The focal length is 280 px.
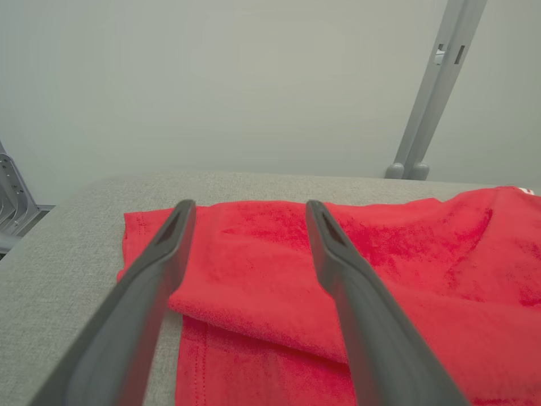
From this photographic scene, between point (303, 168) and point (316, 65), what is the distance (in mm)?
235

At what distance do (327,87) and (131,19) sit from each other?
0.400m

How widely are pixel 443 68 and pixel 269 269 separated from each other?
0.596 metres

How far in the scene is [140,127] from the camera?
600 millimetres

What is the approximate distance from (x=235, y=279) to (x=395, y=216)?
0.519 feet

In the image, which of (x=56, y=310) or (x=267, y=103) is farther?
(x=267, y=103)

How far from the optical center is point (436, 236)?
25.4 centimetres

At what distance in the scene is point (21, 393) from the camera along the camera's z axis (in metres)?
0.150

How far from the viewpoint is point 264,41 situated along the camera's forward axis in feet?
1.697

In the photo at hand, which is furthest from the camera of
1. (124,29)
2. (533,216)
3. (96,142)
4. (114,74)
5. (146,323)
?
(96,142)

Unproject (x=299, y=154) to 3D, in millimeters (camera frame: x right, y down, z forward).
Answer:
(67, -116, 664)

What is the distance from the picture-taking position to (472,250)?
0.243 m

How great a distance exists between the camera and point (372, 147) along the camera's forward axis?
665 mm

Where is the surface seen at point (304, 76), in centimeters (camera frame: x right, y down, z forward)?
(6.8, -25.5, 56.1)

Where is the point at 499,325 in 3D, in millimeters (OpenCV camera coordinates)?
(132, 71, 171)

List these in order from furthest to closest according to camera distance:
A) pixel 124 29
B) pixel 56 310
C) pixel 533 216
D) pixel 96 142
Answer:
pixel 96 142 → pixel 124 29 → pixel 533 216 → pixel 56 310

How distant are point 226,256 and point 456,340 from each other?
0.494 ft

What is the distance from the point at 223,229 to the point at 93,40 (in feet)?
1.689

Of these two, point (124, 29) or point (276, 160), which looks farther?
point (276, 160)

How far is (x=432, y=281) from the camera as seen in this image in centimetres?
22.7

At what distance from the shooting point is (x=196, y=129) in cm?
61.3

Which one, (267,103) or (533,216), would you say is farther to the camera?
(267,103)

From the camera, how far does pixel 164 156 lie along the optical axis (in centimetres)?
64.6
